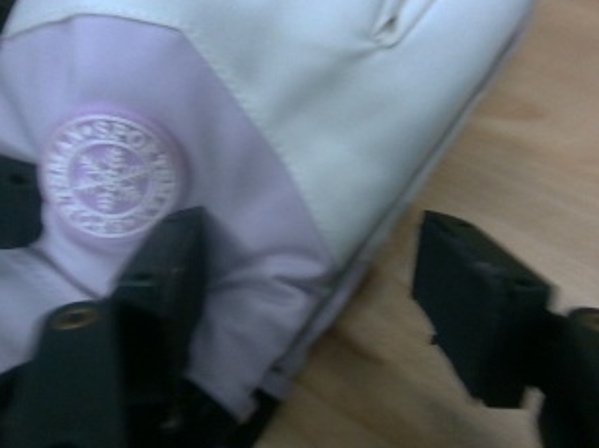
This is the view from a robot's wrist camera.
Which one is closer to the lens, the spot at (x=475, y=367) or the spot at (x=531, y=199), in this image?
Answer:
the spot at (x=475, y=367)
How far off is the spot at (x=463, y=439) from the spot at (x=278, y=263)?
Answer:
6.6 centimeters
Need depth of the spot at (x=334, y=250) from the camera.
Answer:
9.5 centimeters
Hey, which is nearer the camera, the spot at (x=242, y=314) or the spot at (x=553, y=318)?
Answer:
the spot at (x=553, y=318)
